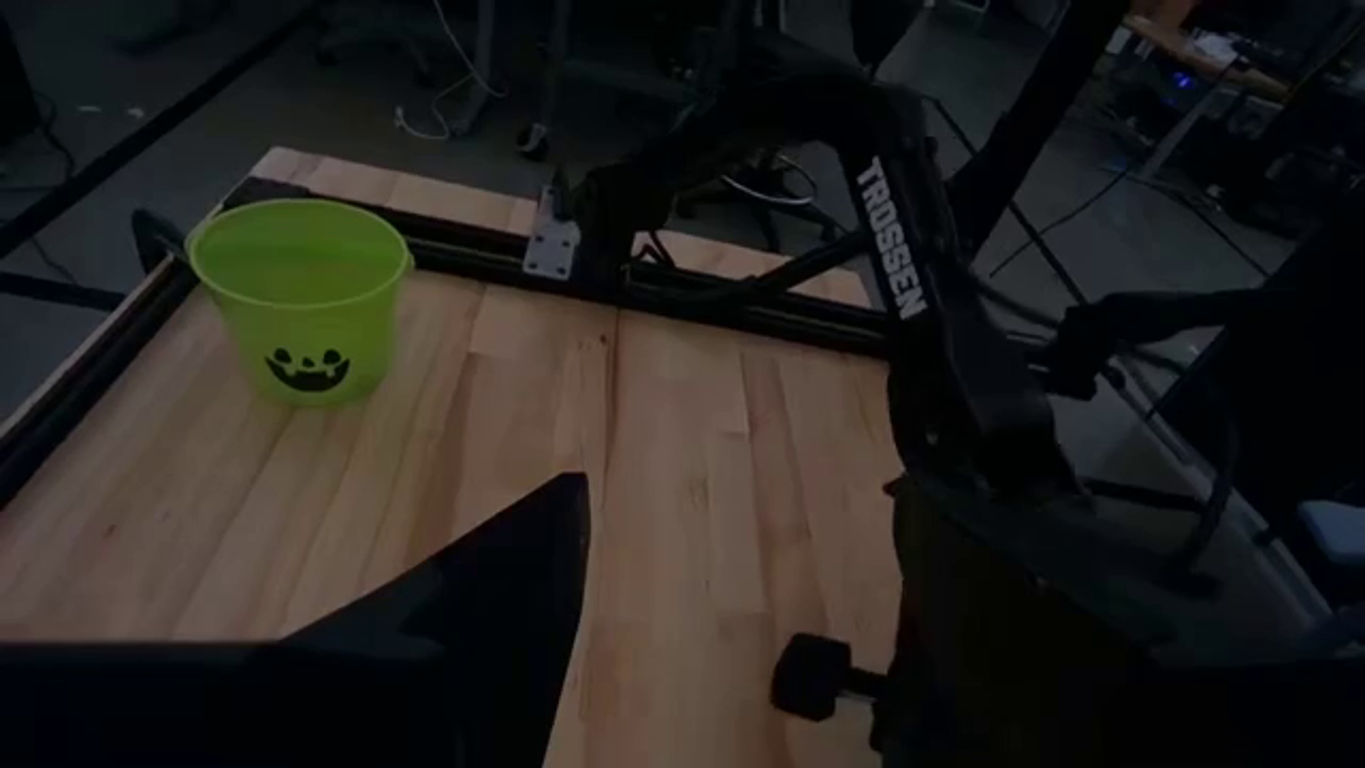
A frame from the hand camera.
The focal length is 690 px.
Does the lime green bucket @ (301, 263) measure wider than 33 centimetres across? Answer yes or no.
no
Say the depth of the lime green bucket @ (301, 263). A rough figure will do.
58 centimetres
